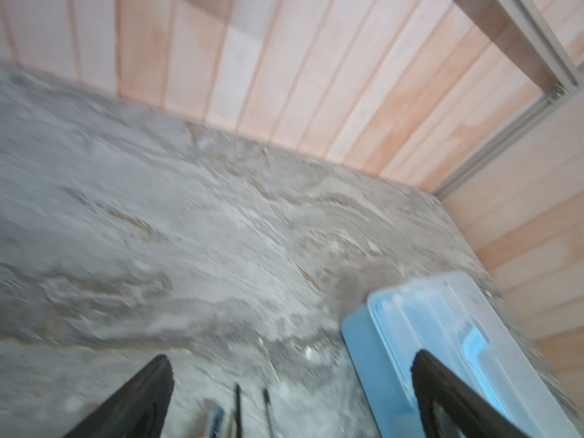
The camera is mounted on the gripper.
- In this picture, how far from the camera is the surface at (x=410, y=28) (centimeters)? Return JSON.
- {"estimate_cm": 45.7}
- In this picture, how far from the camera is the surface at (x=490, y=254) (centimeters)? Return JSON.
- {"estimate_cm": 72.1}
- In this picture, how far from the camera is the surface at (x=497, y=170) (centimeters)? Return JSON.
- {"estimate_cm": 72.9}
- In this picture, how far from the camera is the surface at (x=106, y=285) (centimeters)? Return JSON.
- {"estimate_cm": 23.9}
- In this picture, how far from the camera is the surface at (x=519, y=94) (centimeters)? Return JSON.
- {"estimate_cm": 63.0}
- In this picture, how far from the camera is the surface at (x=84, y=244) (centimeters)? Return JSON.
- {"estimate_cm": 25.0}
